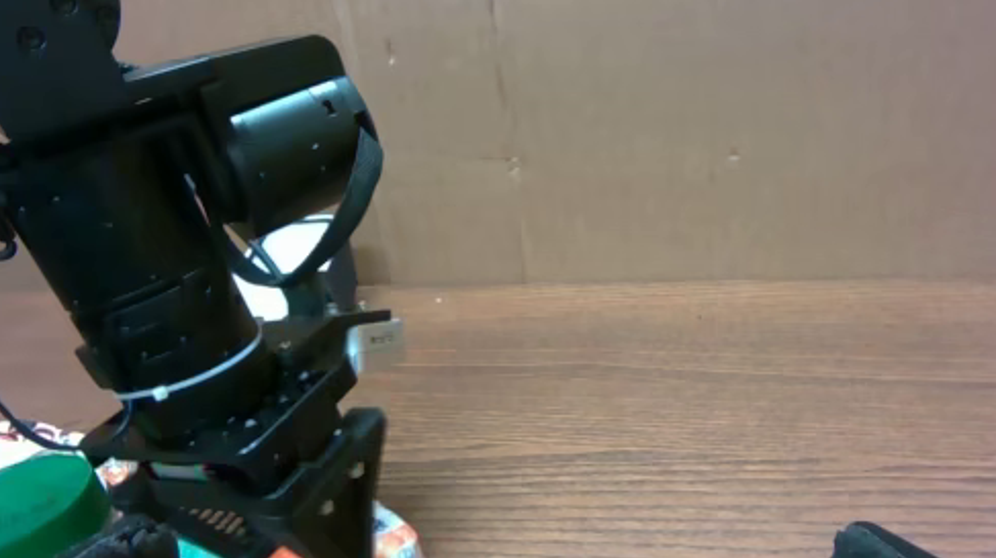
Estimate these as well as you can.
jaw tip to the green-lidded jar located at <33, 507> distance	286mm
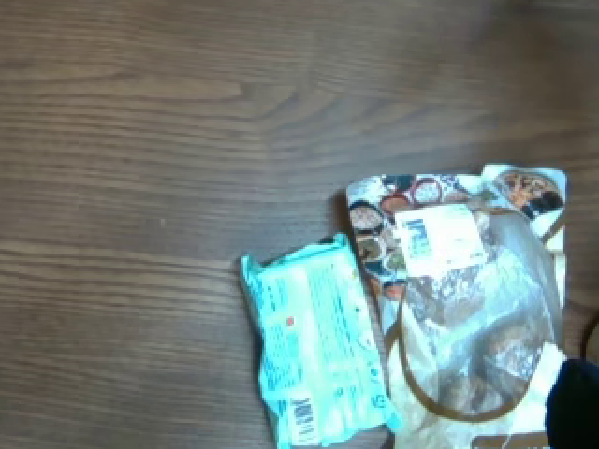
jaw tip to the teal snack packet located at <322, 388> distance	284mm
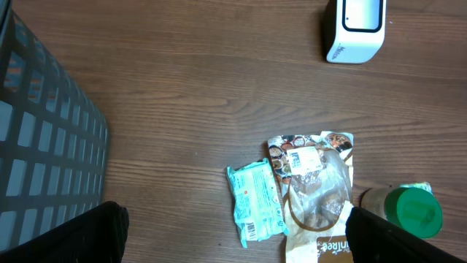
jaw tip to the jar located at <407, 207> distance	331mm
